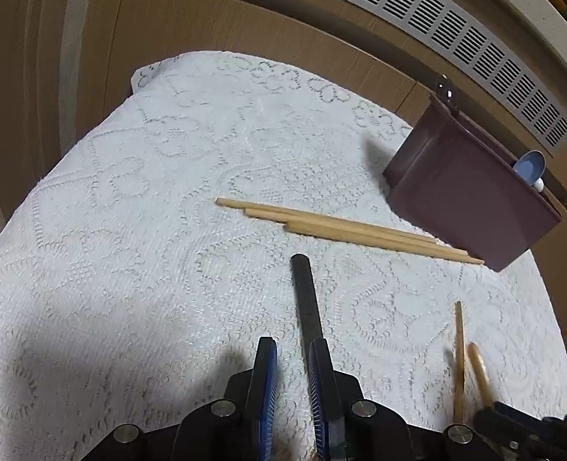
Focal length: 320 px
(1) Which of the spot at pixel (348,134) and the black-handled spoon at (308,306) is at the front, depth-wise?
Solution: the black-handled spoon at (308,306)
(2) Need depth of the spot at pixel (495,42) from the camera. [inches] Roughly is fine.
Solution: 12 in
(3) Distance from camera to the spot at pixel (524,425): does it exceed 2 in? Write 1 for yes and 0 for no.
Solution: 1
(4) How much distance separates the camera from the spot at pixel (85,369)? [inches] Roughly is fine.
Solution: 4 in
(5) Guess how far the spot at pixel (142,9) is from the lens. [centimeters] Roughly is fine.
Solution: 35 cm
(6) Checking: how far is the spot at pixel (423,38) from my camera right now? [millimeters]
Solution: 341 mm
